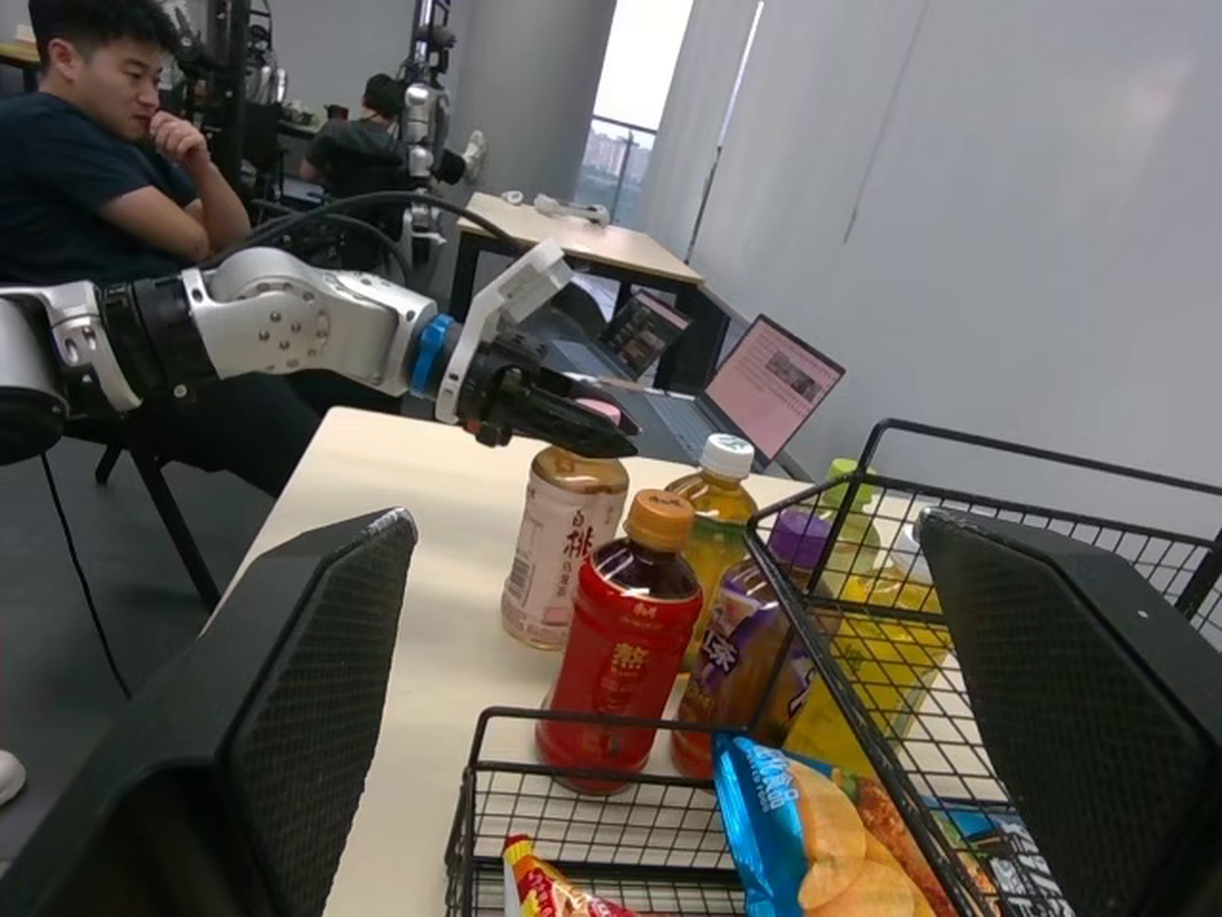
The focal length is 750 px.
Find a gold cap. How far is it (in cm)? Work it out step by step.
Location: (659, 516)
Endpoints: (630, 510), (690, 530)
Size in the image = sqrt((690 - 630)**2 + (530 - 510)**2) = 63 px
Physical size ~ 2.9 cm
Distance = focal length * physical size / size in the image = 750 * 2.9 / 63 = 34.5 cm
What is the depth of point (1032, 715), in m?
0.08
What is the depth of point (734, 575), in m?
0.39
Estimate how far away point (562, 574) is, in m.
0.45
